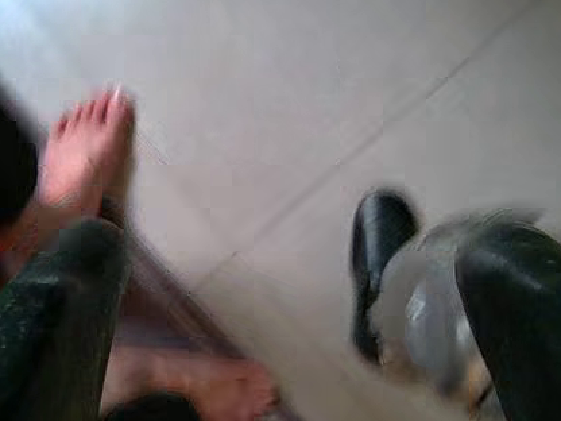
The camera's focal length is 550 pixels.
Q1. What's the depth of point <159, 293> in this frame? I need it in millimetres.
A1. 656 mm

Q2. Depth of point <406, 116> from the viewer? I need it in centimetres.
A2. 64.0 cm

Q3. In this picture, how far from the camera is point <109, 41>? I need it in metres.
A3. 0.649 m

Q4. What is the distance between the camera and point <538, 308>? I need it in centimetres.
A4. 7.7 cm

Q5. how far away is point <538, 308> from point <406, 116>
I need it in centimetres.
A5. 58.6 cm

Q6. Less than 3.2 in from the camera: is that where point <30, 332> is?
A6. yes

